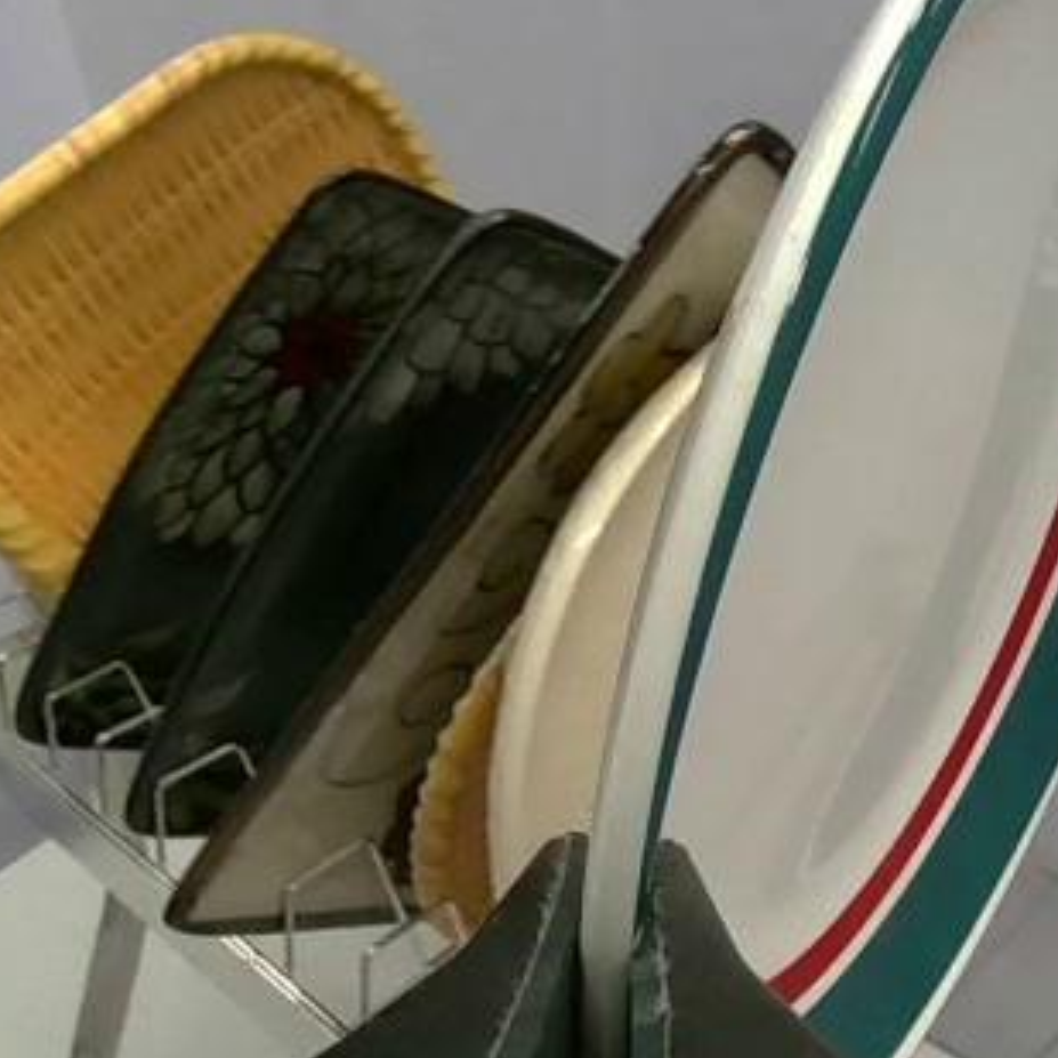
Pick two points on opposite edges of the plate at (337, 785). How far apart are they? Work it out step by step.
Actual span: about 20.9 cm
Opposite edges: (244, 929), (783, 140)
Span in the image = sqrt((783 - 244)^2 + (929 - 140)^2) = 956 px
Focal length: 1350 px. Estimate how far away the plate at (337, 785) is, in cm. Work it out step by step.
Distance = focal length * actual span / span in the image = 1350 * 20.9 / 956 = 29.5 cm
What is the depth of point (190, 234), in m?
0.430
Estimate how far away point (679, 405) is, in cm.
26.5
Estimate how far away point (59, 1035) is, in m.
0.775
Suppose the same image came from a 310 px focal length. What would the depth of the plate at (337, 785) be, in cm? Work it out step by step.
Distance = focal length * actual span / span in the image = 310 * 20.9 / 956 = 6.8 cm
